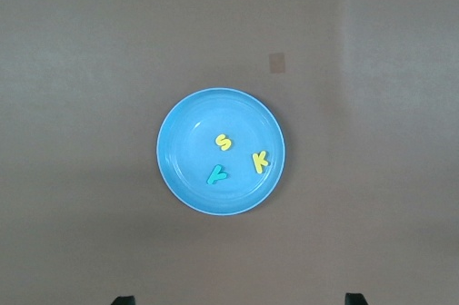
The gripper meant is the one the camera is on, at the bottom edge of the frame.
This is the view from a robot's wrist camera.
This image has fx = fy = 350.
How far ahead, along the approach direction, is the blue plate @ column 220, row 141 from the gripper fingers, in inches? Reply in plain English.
The forward distance from the fingertips along the approach axis to the blue plate @ column 220, row 141 is 16in.
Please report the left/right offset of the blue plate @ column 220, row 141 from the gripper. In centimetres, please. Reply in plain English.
The arm's lateral step to align the jaws with the blue plate @ column 220, row 141 is 6cm left.
